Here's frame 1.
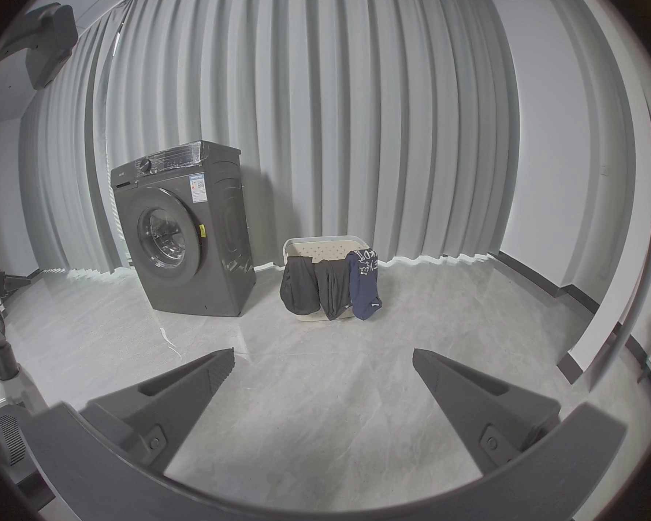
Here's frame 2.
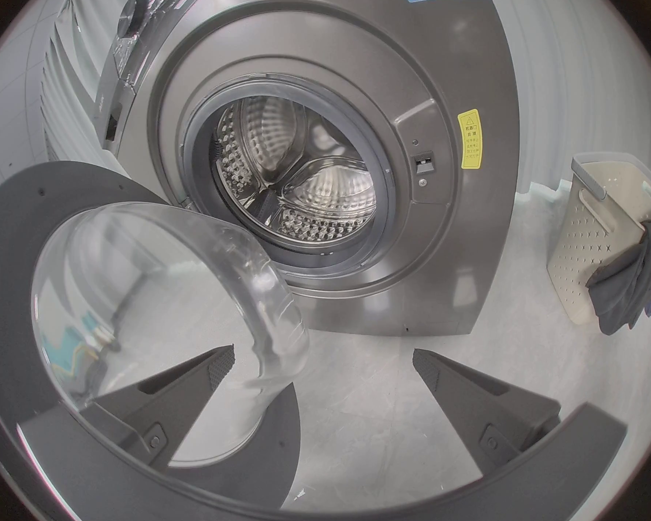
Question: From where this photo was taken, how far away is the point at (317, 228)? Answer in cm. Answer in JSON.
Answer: {"result_cm": 45.1}

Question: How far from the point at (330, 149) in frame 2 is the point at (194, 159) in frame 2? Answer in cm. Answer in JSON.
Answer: {"result_cm": 33.4}

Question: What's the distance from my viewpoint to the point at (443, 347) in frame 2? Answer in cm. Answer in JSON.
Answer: {"result_cm": 42.7}

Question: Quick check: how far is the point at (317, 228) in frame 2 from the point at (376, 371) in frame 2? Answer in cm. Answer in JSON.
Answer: {"result_cm": 40.6}

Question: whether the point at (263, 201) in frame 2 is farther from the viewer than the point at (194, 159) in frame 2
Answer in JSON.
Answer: {"result": true}

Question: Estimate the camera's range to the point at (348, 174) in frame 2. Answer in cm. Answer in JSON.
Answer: {"result_cm": 48.1}

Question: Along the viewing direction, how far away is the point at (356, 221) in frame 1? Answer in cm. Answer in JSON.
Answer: {"result_cm": 133.0}

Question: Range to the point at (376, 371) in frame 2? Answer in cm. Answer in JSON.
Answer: {"result_cm": 46.7}

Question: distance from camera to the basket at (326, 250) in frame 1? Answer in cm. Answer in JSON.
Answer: {"result_cm": 101.7}

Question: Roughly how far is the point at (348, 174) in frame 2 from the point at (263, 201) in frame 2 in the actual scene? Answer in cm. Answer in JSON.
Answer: {"result_cm": 24.9}

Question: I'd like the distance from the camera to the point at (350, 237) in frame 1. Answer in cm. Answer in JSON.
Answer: {"result_cm": 100.6}

